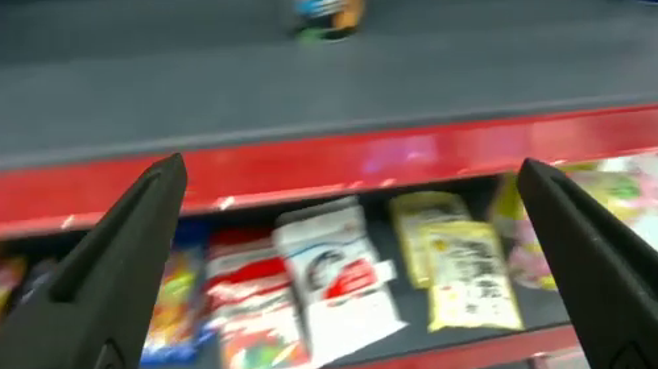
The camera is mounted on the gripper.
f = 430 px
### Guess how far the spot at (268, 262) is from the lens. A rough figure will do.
66 cm.

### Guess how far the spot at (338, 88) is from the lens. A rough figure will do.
34 cm.

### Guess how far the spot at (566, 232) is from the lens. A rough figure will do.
10 cm.

